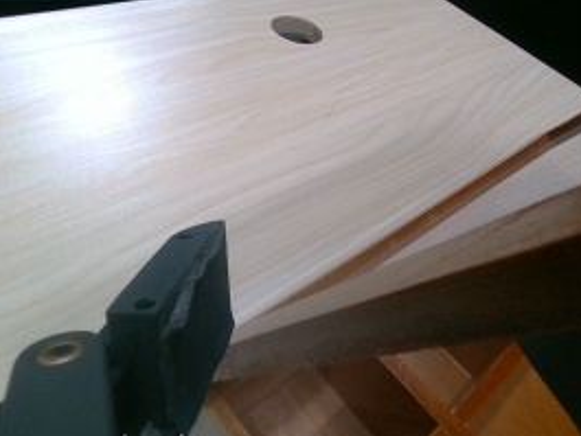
So how far is the spot at (5, 428) from the spot at (527, 121)?
A) 722 millimeters
B) 465 millimeters
C) 300 millimeters

B) 465 millimeters

What's the distance to the spot at (5, 428) from the camera position?
A) 180 millimeters
B) 100 millimeters
C) 55 millimeters

C) 55 millimeters

Please verify whether the lens is less than 200 millimeters from the spot at (527, 121).
A) No
B) Yes

A) No

distance from camera to the spot at (319, 399)?
A) 97 millimeters
B) 65 millimeters
C) 144 millimeters
D) 215 millimeters

D) 215 millimeters

